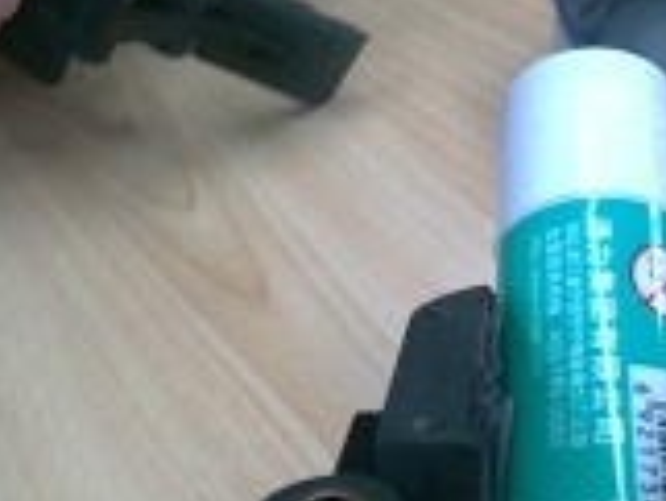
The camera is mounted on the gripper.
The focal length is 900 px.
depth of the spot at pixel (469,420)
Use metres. The spot at pixel (469,420) sits about 0.073 m away.
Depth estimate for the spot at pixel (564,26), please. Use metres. Roughly 0.193 m.
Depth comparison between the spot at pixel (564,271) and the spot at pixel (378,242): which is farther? It's the spot at pixel (378,242).
